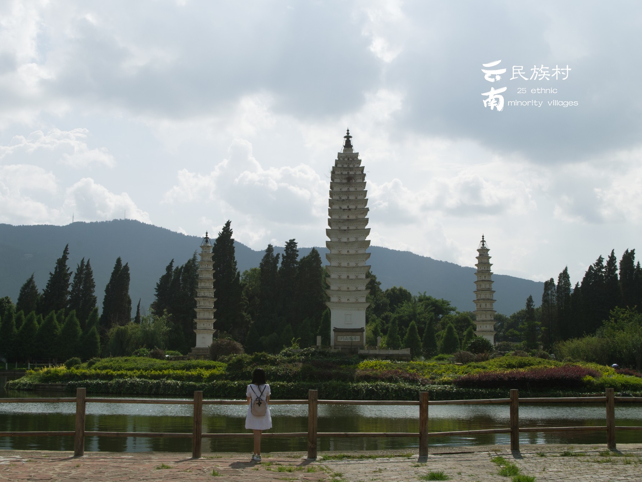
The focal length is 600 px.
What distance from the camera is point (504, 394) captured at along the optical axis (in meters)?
28.8

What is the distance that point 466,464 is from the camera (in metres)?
10.0

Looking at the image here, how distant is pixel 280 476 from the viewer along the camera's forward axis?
8835 mm

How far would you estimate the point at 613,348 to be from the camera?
42044 mm

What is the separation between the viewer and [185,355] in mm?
52773

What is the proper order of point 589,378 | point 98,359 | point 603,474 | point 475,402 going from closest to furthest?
point 603,474
point 475,402
point 589,378
point 98,359

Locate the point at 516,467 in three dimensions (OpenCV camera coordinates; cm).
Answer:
(309, 357, 956)

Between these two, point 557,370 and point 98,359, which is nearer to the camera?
point 557,370

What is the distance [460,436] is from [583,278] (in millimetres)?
56346

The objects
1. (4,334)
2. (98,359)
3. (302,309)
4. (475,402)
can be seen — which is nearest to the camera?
(475,402)

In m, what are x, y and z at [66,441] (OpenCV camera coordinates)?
(-6.25, 4.92, 14.86)

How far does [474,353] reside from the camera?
151 ft

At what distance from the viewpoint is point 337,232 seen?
5697cm

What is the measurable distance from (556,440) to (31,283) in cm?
6780

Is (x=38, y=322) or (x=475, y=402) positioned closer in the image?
(x=475, y=402)

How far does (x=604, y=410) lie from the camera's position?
73.4 feet

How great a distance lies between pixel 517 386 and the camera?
29068 mm

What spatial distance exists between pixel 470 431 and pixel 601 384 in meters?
21.3

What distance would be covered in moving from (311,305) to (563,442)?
52.4m

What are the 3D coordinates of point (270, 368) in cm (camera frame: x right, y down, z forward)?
(-268, 678, 3222)

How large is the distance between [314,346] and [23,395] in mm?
27483

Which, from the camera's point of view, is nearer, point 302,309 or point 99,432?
point 99,432

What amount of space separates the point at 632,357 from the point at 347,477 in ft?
128
